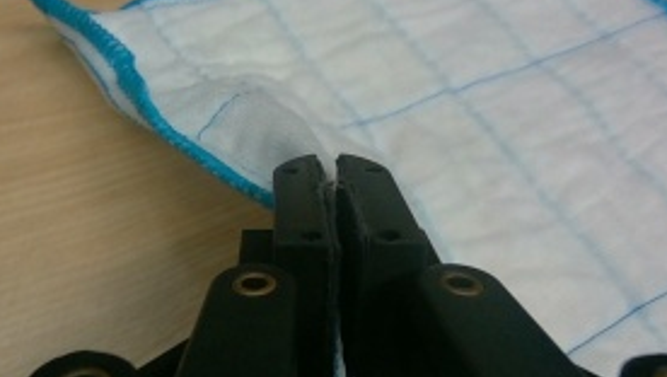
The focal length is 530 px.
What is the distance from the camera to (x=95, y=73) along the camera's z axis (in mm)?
163

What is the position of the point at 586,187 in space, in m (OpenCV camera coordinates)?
(0.088, -0.001, 0.194)

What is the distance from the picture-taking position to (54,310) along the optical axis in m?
0.128

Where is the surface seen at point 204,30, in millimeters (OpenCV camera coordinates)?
(-49, -60, 194)

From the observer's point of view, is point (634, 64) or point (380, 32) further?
point (634, 64)

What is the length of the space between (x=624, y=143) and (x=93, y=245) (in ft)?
0.635

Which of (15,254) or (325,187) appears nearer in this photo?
(325,187)

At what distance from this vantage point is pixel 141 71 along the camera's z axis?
0.565 ft

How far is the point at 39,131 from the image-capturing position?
155 millimetres

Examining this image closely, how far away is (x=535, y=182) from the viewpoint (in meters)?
0.190

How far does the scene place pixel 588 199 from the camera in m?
0.191

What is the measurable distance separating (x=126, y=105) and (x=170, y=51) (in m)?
0.034

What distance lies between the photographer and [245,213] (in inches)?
6.15

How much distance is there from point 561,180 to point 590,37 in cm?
9.1

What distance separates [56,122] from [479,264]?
0.457 feet

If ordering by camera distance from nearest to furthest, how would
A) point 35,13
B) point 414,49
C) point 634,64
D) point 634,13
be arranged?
1. point 35,13
2. point 414,49
3. point 634,64
4. point 634,13

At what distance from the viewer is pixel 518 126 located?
20.4 centimetres

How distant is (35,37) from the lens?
0.573ft

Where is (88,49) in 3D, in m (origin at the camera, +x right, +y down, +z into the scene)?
(-0.080, -0.045, 0.162)

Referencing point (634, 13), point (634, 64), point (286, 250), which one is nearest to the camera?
point (286, 250)

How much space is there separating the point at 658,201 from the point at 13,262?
211 millimetres

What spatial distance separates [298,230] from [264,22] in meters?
0.143
